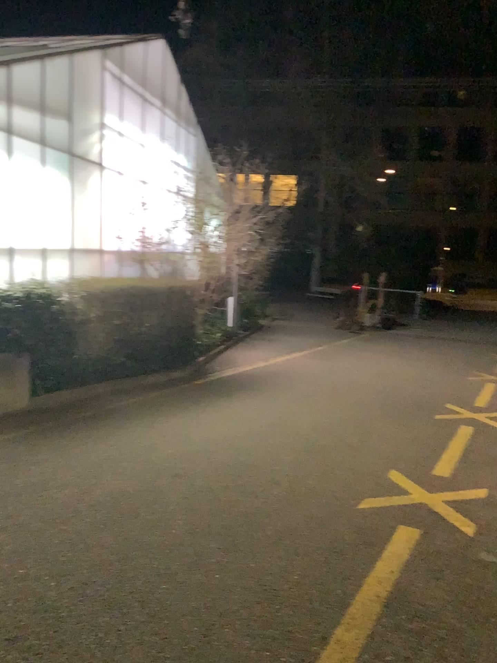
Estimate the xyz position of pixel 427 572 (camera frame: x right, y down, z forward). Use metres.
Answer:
(1.05, 1.44, 3.20)

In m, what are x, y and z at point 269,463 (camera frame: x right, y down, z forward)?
(0.19, 1.23, 4.84)

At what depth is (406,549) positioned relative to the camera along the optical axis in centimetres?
345

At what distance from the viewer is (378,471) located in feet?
15.3

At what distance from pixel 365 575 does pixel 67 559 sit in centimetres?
172

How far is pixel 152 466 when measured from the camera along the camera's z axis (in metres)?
4.70

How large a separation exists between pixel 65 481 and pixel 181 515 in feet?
3.51

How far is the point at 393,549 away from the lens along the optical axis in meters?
3.44

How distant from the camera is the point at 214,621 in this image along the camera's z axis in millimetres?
2693

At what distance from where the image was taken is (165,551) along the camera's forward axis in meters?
3.33

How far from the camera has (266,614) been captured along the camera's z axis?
109 inches

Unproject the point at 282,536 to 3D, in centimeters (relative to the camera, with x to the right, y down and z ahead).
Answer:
(23, 138, 357)

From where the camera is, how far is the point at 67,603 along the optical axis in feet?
9.12

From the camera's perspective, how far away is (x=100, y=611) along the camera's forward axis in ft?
8.95
